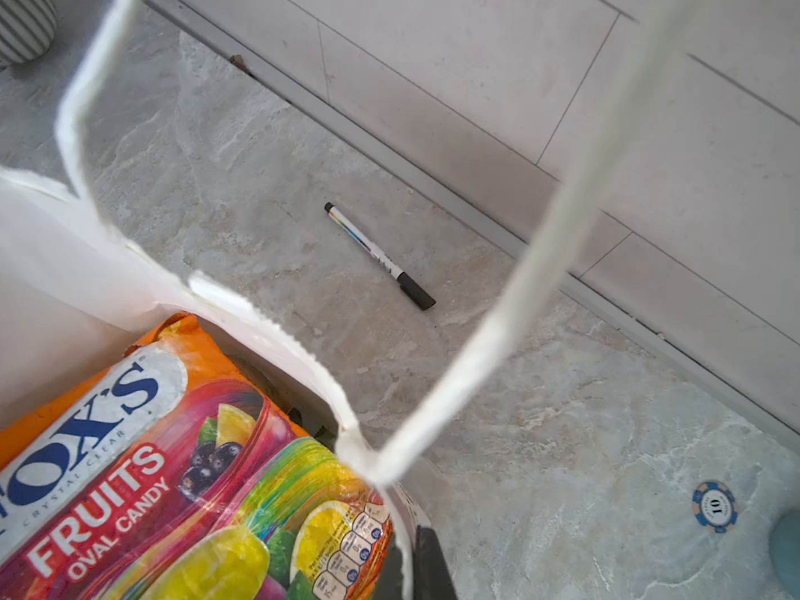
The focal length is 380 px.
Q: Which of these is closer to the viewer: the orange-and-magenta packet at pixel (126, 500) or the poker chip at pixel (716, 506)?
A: the orange-and-magenta packet
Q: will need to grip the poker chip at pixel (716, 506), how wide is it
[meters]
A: 0.039 m
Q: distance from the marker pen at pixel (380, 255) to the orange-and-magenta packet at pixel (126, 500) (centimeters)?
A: 26.7 cm
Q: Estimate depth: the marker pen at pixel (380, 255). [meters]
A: 0.366 m
